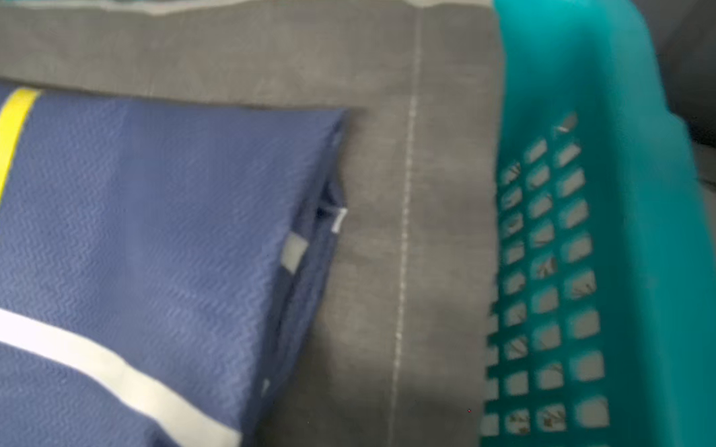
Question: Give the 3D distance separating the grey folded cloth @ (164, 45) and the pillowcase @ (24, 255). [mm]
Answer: 75

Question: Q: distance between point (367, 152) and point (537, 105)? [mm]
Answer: 81

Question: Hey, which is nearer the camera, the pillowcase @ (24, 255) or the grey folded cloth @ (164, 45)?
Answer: pillowcase

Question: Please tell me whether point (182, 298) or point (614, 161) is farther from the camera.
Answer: point (614, 161)

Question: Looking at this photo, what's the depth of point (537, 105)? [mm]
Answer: 181

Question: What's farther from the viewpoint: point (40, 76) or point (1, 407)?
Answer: point (40, 76)

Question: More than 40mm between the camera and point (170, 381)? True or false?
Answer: True

